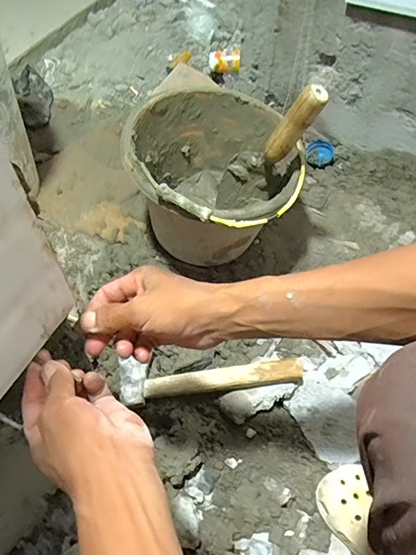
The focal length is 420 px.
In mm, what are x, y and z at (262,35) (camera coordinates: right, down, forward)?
(112, -495, 863)

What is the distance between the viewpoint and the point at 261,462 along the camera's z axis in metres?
0.606

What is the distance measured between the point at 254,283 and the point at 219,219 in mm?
203

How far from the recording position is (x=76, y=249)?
73.9 centimetres

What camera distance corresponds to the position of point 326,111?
0.926 metres

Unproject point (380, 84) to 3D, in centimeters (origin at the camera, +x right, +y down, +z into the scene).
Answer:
(34.3, -38.4, 84.1)

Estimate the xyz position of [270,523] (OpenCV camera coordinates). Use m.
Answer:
(0.086, 0.339, 0.581)

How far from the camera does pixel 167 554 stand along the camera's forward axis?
248 millimetres

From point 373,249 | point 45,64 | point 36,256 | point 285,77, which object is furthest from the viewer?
point 45,64

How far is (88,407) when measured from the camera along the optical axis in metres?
0.309

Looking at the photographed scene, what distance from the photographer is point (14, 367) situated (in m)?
0.348

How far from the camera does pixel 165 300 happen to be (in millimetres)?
358

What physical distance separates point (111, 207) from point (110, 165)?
0.122 metres

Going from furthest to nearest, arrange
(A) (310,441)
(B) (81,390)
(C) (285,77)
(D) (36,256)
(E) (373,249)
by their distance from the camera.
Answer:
(C) (285,77) → (E) (373,249) → (A) (310,441) → (B) (81,390) → (D) (36,256)

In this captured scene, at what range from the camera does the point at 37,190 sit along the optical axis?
800 mm

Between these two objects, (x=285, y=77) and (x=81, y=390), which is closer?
(x=81, y=390)

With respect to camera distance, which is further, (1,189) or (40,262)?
(40,262)

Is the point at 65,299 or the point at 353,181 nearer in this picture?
the point at 65,299

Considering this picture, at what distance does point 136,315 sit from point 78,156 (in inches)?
25.10

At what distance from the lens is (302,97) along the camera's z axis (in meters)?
0.528

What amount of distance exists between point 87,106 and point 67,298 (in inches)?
30.11

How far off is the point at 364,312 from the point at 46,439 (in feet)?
0.839

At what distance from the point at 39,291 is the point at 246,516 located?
0.444 meters
